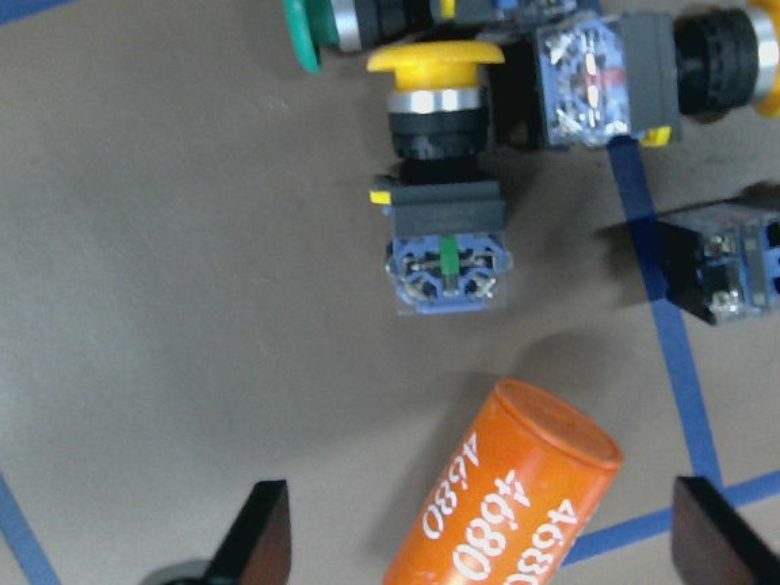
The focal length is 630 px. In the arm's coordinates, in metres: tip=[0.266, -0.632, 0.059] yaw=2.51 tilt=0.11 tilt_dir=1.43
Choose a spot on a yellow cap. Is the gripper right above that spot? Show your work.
Yellow cap: at (443, 64)
Going straight down, the gripper lands at: (470, 425)
Error right in the image ≈ -0.008 m
Error up in the image ≈ 0.107 m
Image right, in the arm's axes = (cos(yaw), sin(yaw)) = (cos(2.51), sin(2.51)) = (-0.807, 0.590)
Image up, in the arm's axes = (-sin(yaw), cos(yaw)) = (-0.590, -0.807)
Move = error right × image right + error up × image up = -0.008 × (-0.807, 0.590) + 0.107 × (-0.590, -0.807) = (-0.057, -0.091) m
Goal = tip + move = (0.266, -0.632) + (-0.057, -0.091) = (0.209, -0.723) m
Length of the move = √((-0.057)² + (-0.091)²) = 0.107 m
Lined up (within 0.02 m)? 0.107 ≥ 0.02, so no
